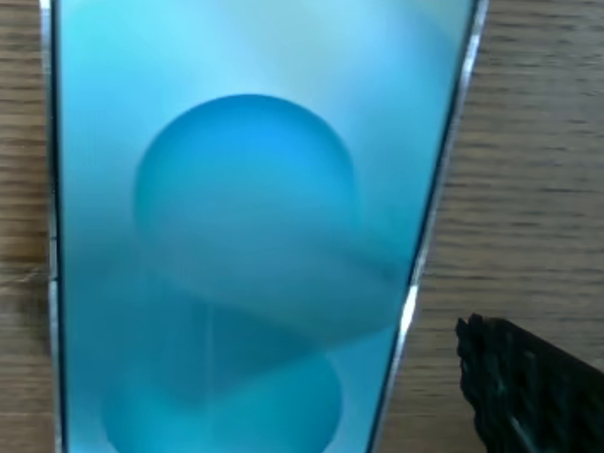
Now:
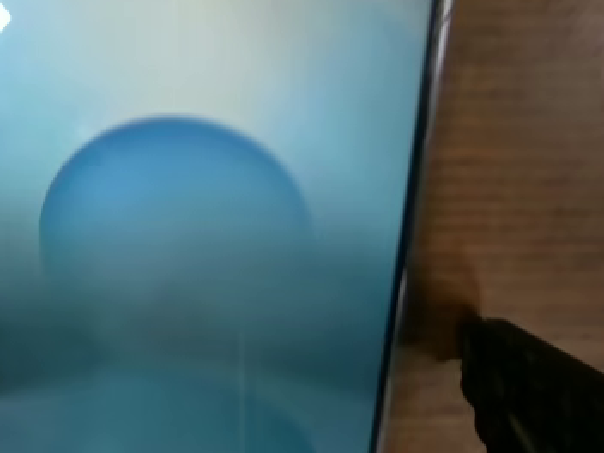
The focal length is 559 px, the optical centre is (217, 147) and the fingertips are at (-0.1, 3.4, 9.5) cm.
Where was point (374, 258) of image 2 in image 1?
[403, 221]
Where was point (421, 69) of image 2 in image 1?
[454, 69]
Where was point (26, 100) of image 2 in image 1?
[138, 75]
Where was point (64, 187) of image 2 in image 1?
[158, 150]
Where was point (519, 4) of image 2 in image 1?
[528, 20]
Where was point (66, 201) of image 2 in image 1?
[159, 162]
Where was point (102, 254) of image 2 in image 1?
[184, 207]
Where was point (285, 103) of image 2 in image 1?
[347, 91]
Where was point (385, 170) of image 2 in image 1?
[419, 149]
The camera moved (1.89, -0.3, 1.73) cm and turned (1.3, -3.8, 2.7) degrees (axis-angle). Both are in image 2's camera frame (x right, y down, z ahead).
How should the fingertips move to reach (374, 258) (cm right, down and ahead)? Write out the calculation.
Same point in image 1: (403, 221)
Lens distortion: small
With the camera's turn undone = (403, 221) rotated by (-1.3, 3.8, -2.7) degrees = (450, 226)
Parallax in x = 450 - 374 = 76 px
Pixels from centre = 450 - 217 = 233 px
Depth = (focal length * move right - pixels from centre * move ahead) / parallax = (559 * 1.89 - 233 * 1.73) / 76 = (1056.51 - 403.09) / 76 = 653.42 / 76 = 8.6 cm
Right of the camera = (x - centre x) * depth / focal length = (374 - 217) * 8.6 / 559 = 2.4 cm
Down from the camera = (y - centre y) * depth / focal length = (258 - 147) * 8.6 / 559 = 1.7 cm
Offset = (right, down, depth) - fingertips = (2.4, 1.7, 8.6) - (-0.1, 3.4, 9.5) = (2.5, -1.7, -0.9) cm
Between the fingers? no
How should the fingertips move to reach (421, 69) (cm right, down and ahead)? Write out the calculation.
Same point in image 1: (454, 69)
Lens distortion: small
With the camera's turn undone = (454, 69) rotated by (-1.3, 3.8, -2.7) degrees = (494, 67)
Parallax in x = 494 - 421 = 73 px
Pixels from centre = 494 - 217 = 277 px
Depth = (focal length * move right - pixels from centre * move ahead) / parallax = (559 * 1.89 - 277 * 1.73) / 73 = (1056.51 - 479.21) / 73 = 577.3 / 73 = 7.9 cm
Right of the camera = (x - centre x) * depth / focal length = (421 - 217) * 7.9 / 559 = 2.9 cm
Down from the camera = (y - centre y) * depth / focal length = (69 - 147) * 7.9 / 559 = -1.1 cm
Offset = (right, down, depth) - fingertips = (2.9, -1.1, 7.9) - (-0.1, 3.4, 9.5) = (3.0, -4.5, -1.6) cm
Between the fingers? no
